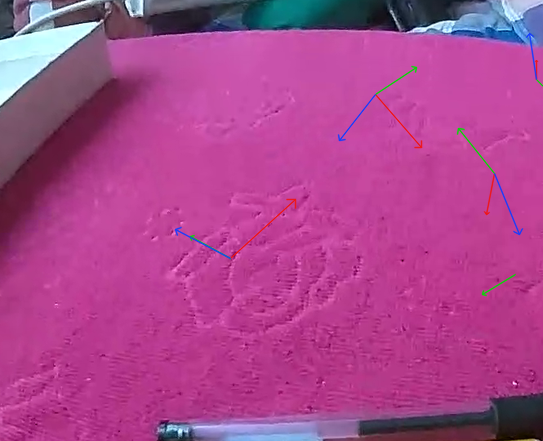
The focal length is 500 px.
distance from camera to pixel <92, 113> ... 27 cm
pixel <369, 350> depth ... 13 cm
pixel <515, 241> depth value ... 15 cm
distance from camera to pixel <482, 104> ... 22 cm
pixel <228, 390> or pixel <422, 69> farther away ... pixel <422, 69>
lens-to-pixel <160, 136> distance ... 24 cm
